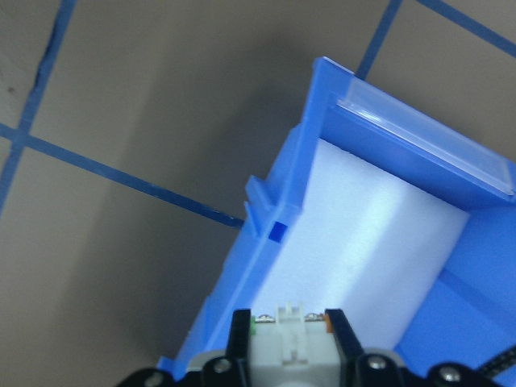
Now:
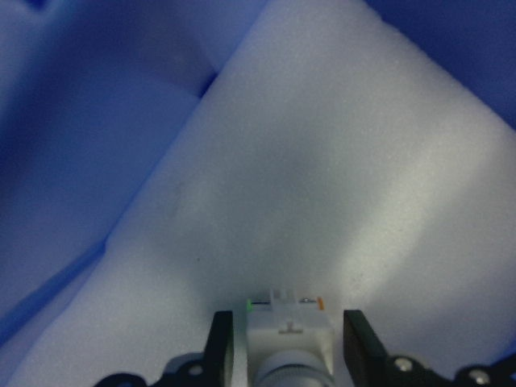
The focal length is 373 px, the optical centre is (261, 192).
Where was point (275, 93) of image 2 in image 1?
hidden
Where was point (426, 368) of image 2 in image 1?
on the gripper
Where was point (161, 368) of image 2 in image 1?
on the gripper
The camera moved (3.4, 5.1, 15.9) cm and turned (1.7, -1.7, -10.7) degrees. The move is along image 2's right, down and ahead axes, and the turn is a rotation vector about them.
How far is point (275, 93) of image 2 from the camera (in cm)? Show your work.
Match in image 1: hidden, so can't triangulate
Depth ≈ 17.0 cm
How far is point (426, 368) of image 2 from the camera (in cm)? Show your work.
Match in image 1: it moves with the camera, so can't triangulate
Depth ≈ 12.2 cm
